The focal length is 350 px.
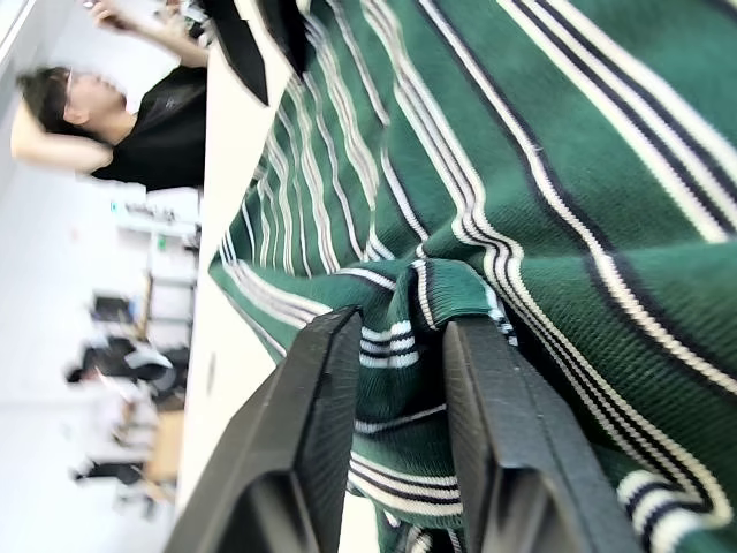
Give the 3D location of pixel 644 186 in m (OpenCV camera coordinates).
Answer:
(0.049, -0.020, 0.064)

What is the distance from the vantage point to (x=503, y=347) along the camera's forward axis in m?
0.066

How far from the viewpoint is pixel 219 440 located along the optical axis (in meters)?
0.058

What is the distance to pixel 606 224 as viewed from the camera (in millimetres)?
69

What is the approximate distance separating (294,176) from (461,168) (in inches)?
6.00

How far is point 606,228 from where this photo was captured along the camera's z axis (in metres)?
0.069

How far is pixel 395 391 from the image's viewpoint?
0.287ft

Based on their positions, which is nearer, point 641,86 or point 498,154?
point 641,86

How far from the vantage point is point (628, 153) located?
67 mm

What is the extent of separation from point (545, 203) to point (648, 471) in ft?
0.181

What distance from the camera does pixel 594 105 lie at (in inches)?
2.88

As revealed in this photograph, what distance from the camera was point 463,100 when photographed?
10.0cm

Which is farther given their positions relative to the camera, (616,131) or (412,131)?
(412,131)

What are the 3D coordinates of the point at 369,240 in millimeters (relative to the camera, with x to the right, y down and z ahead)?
(-3, -20, 131)

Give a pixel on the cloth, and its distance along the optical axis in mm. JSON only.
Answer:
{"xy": [402, 312], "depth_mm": 84}

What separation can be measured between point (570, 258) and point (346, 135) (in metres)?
0.120

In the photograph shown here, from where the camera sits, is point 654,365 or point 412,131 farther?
point 412,131

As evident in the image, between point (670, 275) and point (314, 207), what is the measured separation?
0.511ft
